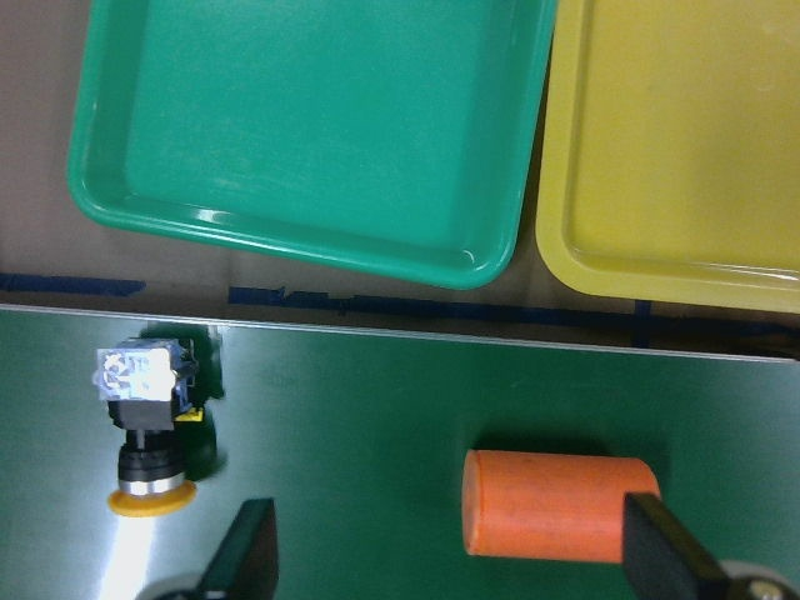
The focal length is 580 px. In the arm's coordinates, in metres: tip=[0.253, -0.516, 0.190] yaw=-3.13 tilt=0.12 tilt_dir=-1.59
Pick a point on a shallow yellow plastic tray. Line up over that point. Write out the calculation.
Shallow yellow plastic tray: pixel (670, 186)
Spot straight below the gripper: (427, 422)
Gap right in the image ≈ 0.147 m
Gap up in the image ≈ 0.123 m
Image right, in the arm's axes = (cos(yaw), sin(yaw)) = (cos(-3.13), sin(-3.13)) = (-1.000, -0.012)
Image up, in the arm's axes = (-sin(yaw), cos(yaw)) = (0.012, -1.000)
Move = gap right × image right + gap up × image up = 0.147 × (-1.000, -0.012) + 0.123 × (0.012, -1.000) = (-0.146, -0.125) m
Goal = tip + move = (0.253, -0.516) + (-0.146, -0.125) = (0.107, -0.641) m
Distance to move = √((-0.146)² + (-0.125)²) = 0.192 m
Lined up before moving (within 0.02 m)? 0.192 ≥ 0.02, so no
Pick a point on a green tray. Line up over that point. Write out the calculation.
Green tray: pixel (351, 134)
Spot straight below the gripper: (427, 422)
Gap right in the image ≈ -0.038 m
Gap up in the image ≈ 0.157 m
Image right, in the arm's axes = (cos(yaw), sin(yaw)) = (cos(-3.13), sin(-3.13)) = (-1.000, -0.012)
Image up, in the arm's axes = (-sin(yaw), cos(yaw)) = (0.012, -1.000)
Move = gap right × image right + gap up × image up = -0.038 × (-1.000, -0.012) + 0.157 × (0.012, -1.000) = (0.040, -0.157) m
Goal = tip + move = (0.253, -0.516) + (0.040, -0.157) = (0.293, -0.673) m
Distance to move = √(0.040² + (-0.157)²) = 0.162 m
Lined up before moving (within 0.02 m)? 0.162 ≥ 0.02, so no
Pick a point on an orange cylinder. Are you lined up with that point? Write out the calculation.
Orange cylinder: pixel (551, 506)
Spot straight below the gripper: (427, 422)
Gap right in the image ≈ 0.052 m
Gap up in the image ≈ -0.033 m
Image right, in the arm's axes = (cos(yaw), sin(yaw)) = (cos(-3.13), sin(-3.13)) = (-1.000, -0.012)
Image up, in the arm's axes = (-sin(yaw), cos(yaw)) = (0.012, -1.000)
Move = gap right × image right + gap up × image up = 0.052 × (-1.000, -0.012) + (-0.033) × (0.012, -1.000) = (-0.052, 0.032) m
Goal = tip + move = (0.253, -0.516) + (-0.052, 0.032) = (0.201, -0.484) m
Distance to move = √((-0.052)² + 0.032²) = 0.061 m
Lined up (within 0.02 m)? 0.061 ≥ 0.02, so no
